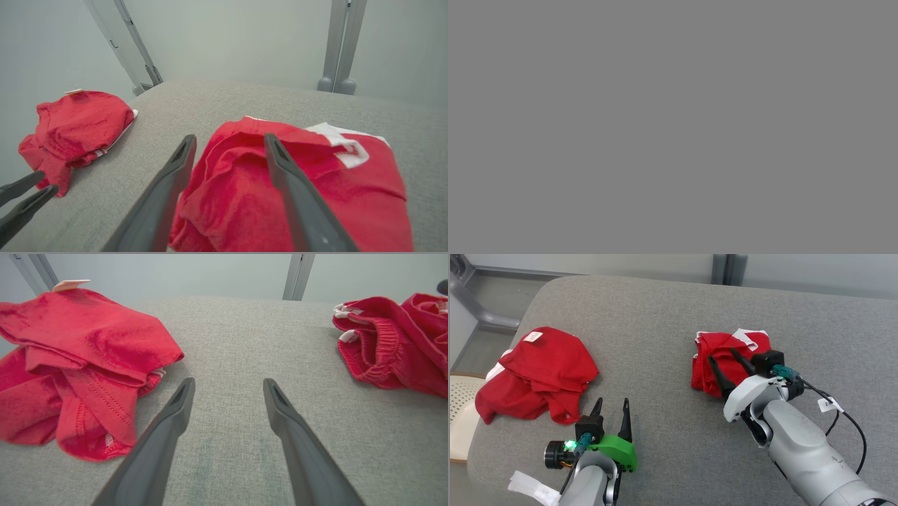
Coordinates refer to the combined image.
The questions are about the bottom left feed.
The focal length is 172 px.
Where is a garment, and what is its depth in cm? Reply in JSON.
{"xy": [392, 344], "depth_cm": 15.0}
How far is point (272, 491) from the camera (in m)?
0.12
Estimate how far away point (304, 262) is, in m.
0.56
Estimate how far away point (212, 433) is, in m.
0.15
